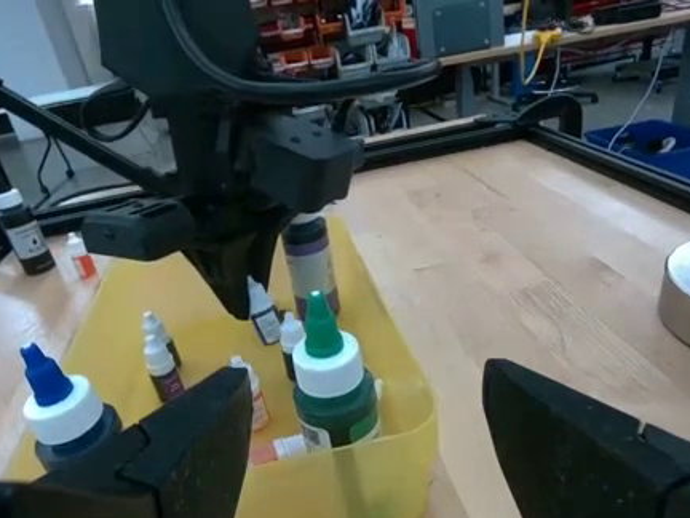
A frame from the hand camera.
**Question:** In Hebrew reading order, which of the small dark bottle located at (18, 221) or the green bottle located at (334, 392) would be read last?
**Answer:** the small dark bottle

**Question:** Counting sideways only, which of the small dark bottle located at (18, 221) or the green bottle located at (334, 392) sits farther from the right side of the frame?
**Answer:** the small dark bottle

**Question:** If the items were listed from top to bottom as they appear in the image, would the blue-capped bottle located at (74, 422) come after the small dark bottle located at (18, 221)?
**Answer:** yes

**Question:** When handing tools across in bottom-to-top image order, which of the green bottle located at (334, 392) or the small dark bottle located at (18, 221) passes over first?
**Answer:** the green bottle

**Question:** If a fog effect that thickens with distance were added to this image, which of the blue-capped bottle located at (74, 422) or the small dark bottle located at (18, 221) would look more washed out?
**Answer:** the small dark bottle

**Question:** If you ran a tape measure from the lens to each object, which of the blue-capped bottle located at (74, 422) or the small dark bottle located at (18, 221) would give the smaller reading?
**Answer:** the blue-capped bottle

